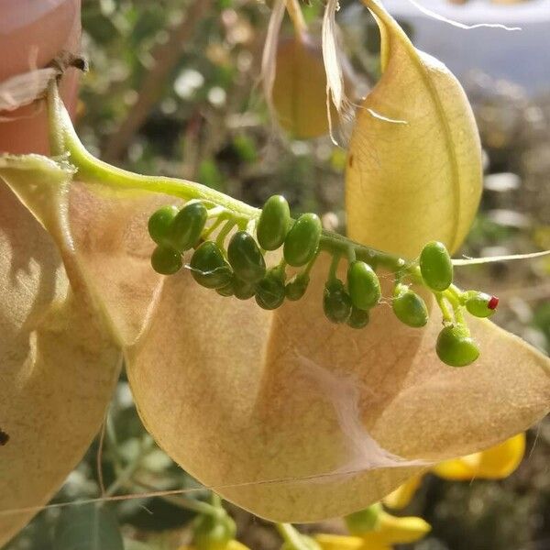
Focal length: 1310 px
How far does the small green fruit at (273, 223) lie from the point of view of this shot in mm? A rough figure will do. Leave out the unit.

105

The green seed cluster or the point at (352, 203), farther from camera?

point at (352, 203)

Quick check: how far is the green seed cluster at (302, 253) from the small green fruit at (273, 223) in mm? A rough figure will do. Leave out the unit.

3

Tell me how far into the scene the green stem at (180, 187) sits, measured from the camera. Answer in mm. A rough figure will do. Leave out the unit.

107

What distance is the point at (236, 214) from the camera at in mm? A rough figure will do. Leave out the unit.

107

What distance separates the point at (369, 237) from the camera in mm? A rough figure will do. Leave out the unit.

125

